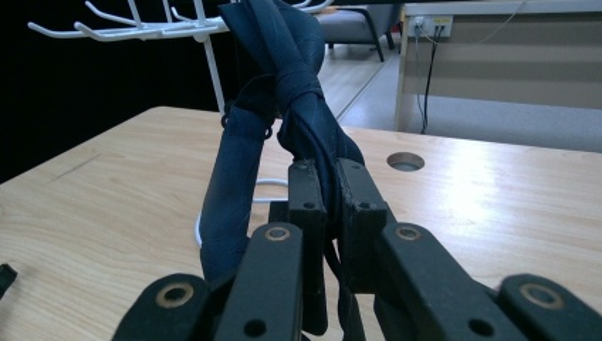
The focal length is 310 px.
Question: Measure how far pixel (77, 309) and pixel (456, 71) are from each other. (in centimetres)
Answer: 146.3 cm

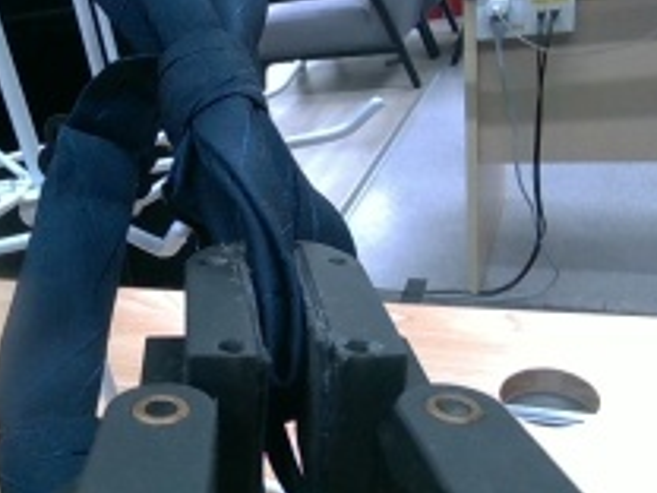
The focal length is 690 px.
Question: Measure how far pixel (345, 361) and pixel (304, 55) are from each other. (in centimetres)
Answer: 324.7 cm

